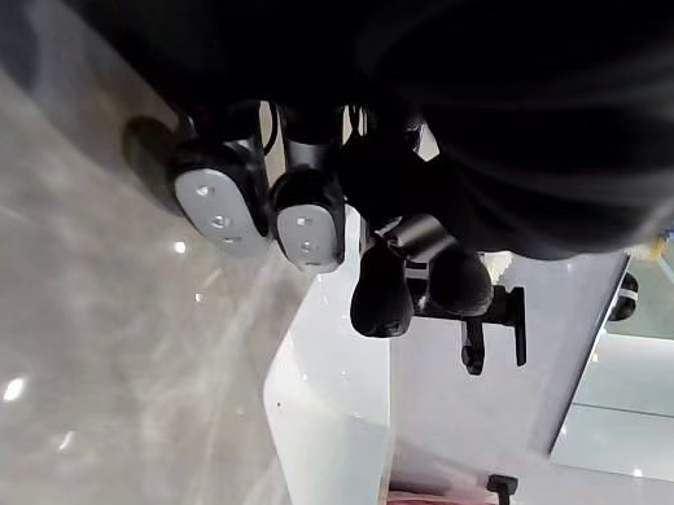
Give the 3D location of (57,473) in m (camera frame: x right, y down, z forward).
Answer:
(-0.048, 0.039, 0.069)

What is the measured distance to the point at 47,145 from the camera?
0.217ft

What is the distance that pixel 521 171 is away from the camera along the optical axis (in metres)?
0.055

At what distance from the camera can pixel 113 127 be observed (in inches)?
3.05

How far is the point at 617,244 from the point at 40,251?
3.58 inches

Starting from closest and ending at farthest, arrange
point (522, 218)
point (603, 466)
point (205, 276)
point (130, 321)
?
point (522, 218) → point (130, 321) → point (205, 276) → point (603, 466)

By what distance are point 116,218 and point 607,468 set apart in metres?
1.055

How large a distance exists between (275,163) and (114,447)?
0.351 feet

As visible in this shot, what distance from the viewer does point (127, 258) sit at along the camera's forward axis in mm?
82

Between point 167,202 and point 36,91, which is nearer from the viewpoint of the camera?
point 36,91

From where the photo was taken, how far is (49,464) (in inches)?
2.64

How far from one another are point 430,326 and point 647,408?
54.3 cm

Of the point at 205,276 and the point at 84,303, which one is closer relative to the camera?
the point at 84,303

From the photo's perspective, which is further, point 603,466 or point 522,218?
point 603,466

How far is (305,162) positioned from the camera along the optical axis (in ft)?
0.298

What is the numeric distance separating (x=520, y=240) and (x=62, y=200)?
78mm

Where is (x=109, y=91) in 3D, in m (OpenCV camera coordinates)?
(-0.041, -0.029, 0.076)

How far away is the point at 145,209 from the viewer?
0.086m

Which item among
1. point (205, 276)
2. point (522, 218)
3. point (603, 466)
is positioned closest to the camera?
point (522, 218)

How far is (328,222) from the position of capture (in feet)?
0.302

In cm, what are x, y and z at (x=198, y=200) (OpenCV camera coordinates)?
(-3.0, -1.1, 8.9)

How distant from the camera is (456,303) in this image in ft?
0.311

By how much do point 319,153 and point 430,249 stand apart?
0.034 metres
